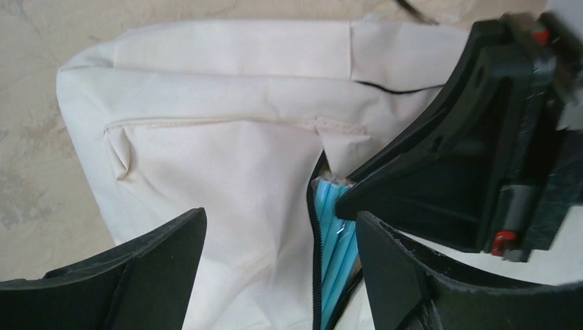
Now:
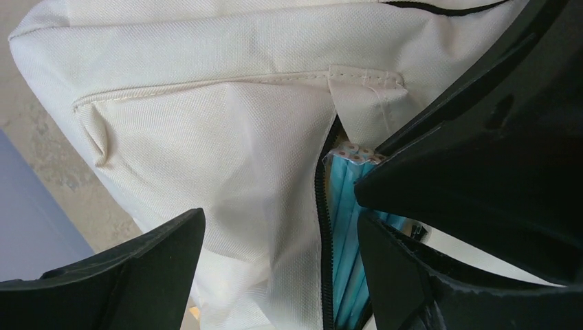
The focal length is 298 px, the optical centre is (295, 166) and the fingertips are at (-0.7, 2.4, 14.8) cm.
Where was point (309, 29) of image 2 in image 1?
[304, 91]
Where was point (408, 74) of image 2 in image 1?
[369, 127]
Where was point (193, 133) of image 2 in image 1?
[209, 157]
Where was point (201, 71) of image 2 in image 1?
[225, 110]
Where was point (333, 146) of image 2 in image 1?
[318, 174]
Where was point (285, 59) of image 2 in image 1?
[287, 109]
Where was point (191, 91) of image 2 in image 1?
[213, 124]
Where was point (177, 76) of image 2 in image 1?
[203, 112]
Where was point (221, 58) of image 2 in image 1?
[240, 103]
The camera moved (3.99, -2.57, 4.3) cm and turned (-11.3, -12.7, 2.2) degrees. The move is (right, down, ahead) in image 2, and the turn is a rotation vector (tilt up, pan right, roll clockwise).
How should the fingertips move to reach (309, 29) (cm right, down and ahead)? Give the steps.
Match in image 1: (304, 91)
Lens distortion: small
Corrected for the turn = (304, 91) rotated by (11.3, 12.7, -2.2) degrees = (371, 19)
Disparity in x = 371 − 309 = 62 px
Pixels from centre = 371 − 295 = 76 px
Depth = (focal length × move right − pixels from centre × move ahead) ÷ disparity = (298 × 3.99 − 76 × 4.3) ÷ 62 = (1189.02 − 326.8) ÷ 62 = 862.22 ÷ 62 = 13.9 cm
Right of the camera = (x − centre x) × depth ÷ focal length = (309 − 295) × 13.9 ÷ 298 = 0.7 cm
Down from the camera = (y − centre y) × depth ÷ focal length = (29 − 166) × 13.9 ÷ 298 = -6.4 cm
Offset = (right, down, depth) − fingertips = (0.7, -6.4, 13.9) − (-0.7, 2.4, 14.8) = (1.4, -8.8, -0.9) cm
Between the fingers? no
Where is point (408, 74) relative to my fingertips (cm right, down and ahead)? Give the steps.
Match in image 1: (369, 127)
Lens distortion: small
Corrected for the turn = (369, 127) rotated by (11.3, 12.7, -2.2) degrees = (448, 54)
Disparity in x = 448 − 408 = 40 px
Pixels from centre = 448 − 295 = 153 px
Depth = (focal length × move right − pixels from centre × move ahead) ÷ disparity = (298 × 3.99 − 153 × 4.3) ÷ 40 = (1189.02 − 657.9) ÷ 40 = 531.12 ÷ 40 = 13.3 cm
Right of the camera = (x − centre x) × depth ÷ focal length = (408 − 295) × 13.3 ÷ 298 = 5.0 cm
Down from the camera = (y − centre y) × depth ÷ focal length = (74 − 166) × 13.3 ÷ 298 = -4.1 cm
Offset = (right, down, depth) − fingertips = (5.0, -4.1, 13.3) − (-0.7, 2.4, 14.8) = (5.7, -6.5, -1.5) cm
Between the fingers? no
